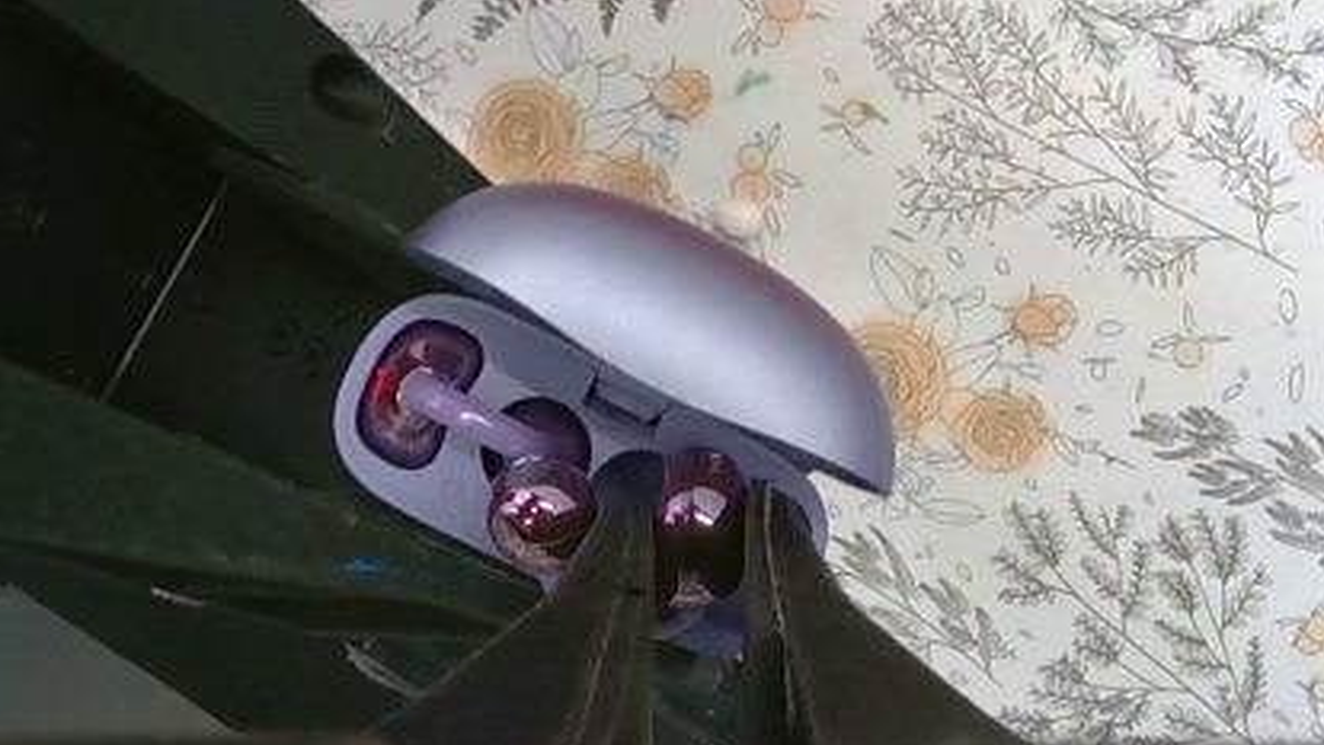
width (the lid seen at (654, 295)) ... 1.9 cm
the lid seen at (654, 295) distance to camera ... 13.4 cm
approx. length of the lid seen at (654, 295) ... 5.3 cm
